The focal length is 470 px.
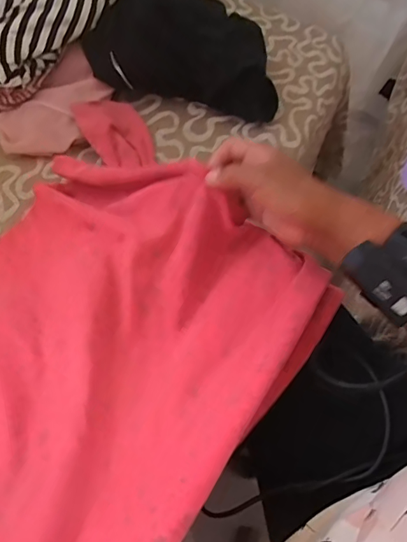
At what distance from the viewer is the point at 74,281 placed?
44.6 cm

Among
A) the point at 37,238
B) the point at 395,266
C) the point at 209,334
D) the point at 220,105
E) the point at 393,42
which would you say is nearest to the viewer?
the point at 395,266

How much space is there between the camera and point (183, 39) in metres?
0.573

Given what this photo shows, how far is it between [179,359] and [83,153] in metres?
0.304

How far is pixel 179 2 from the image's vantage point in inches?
23.13

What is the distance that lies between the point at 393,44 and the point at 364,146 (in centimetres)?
18.5

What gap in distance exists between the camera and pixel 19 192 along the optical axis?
0.538 metres

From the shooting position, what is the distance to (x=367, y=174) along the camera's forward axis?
3.045ft

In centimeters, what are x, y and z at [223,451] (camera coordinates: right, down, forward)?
(1.3, 12.0, 29.9)

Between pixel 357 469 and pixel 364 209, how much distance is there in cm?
22.6

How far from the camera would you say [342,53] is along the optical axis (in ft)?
2.439

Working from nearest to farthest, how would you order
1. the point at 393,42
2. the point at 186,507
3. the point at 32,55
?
1. the point at 186,507
2. the point at 32,55
3. the point at 393,42

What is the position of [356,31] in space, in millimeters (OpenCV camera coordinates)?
(295, -457, 953)

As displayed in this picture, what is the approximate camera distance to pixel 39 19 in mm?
564

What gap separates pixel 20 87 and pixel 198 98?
0.219 meters

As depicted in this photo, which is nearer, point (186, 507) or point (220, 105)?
point (186, 507)

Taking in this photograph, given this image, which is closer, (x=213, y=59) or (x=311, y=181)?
(x=311, y=181)

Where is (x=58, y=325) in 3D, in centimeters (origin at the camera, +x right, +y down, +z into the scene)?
(-12.9, 4.9, 41.1)

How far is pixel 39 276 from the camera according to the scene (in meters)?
0.452

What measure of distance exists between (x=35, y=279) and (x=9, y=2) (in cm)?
34.0

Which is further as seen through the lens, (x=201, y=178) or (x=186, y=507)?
(x=201, y=178)

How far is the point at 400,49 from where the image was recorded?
3.068 feet

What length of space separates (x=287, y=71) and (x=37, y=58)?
1.132ft
